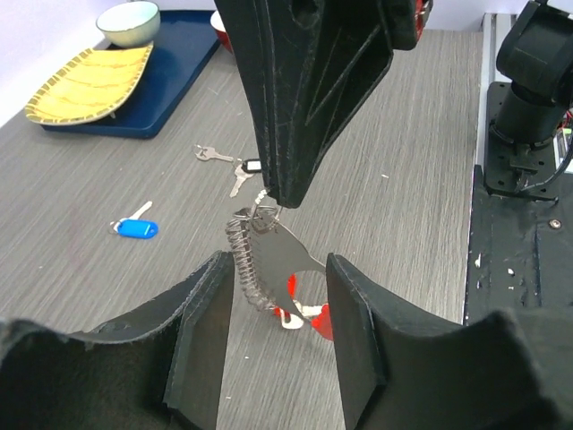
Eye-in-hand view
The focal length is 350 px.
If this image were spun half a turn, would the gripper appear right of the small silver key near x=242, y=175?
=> no
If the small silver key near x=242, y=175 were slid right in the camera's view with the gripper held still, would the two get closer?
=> yes
